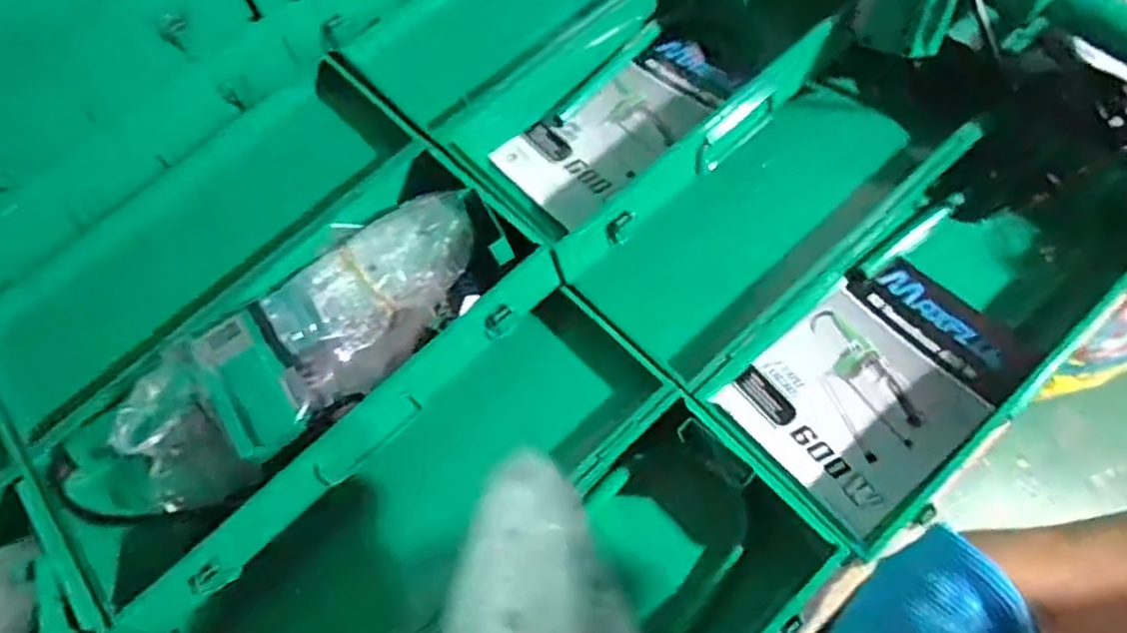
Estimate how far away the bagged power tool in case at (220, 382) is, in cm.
54.2
